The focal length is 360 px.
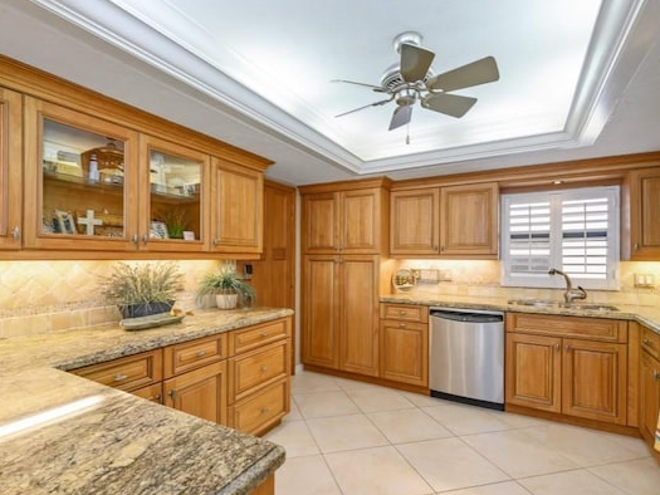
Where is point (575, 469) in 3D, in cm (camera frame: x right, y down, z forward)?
(158, 144, 241)

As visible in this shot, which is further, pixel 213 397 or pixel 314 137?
pixel 314 137

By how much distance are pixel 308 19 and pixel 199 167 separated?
1.25m

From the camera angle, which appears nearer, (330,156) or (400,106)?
(400,106)

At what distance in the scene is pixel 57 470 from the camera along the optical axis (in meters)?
0.68

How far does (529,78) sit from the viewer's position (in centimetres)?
249

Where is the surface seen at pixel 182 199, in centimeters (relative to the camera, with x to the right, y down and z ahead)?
(-103, -34, 245)

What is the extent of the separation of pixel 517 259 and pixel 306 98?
104 inches

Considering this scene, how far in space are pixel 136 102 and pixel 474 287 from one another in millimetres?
3543

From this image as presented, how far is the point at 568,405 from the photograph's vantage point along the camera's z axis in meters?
3.04

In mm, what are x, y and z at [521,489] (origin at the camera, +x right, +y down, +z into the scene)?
(1126, 1437, 2176)

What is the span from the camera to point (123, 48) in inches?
59.6

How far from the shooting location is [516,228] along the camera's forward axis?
3771mm

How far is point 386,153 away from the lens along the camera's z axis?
147 inches

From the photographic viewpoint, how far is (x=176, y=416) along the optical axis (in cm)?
95

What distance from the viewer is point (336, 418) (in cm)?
303

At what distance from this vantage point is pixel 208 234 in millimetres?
2588

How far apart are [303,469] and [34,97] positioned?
2577mm

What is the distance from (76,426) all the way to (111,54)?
4.96 ft

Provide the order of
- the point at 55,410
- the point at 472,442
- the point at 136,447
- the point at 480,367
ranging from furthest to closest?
the point at 480,367, the point at 472,442, the point at 55,410, the point at 136,447

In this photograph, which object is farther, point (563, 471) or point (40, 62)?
point (563, 471)

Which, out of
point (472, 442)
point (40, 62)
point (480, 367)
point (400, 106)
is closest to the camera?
point (40, 62)

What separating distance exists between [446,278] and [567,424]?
167cm
